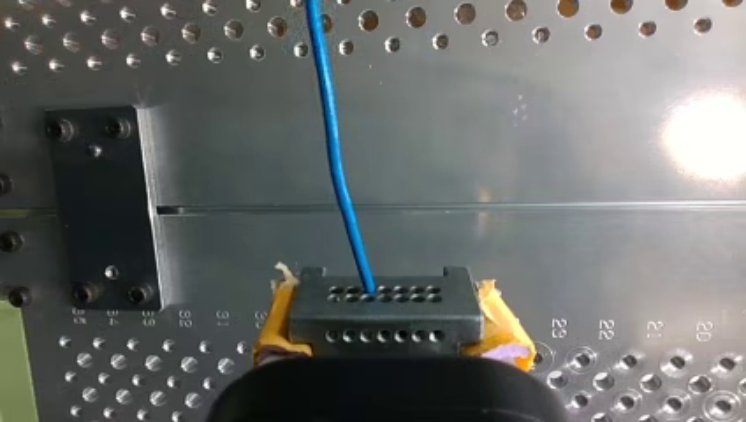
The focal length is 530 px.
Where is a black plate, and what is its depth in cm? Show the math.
Position in the image: (104, 206)
Endpoints: (89, 107), (115, 307)
Size in pixels = √((115 − 89)² + (307 − 107)²) = 202 px
Physical size ≈ 9.8 cm
Distance from the camera = focal length × physical size ÷ size in pixels = 530 × 9.8 ÷ 202 = 25.7 cm
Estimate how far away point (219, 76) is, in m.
0.239
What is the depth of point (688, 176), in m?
0.217
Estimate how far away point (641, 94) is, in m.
0.213
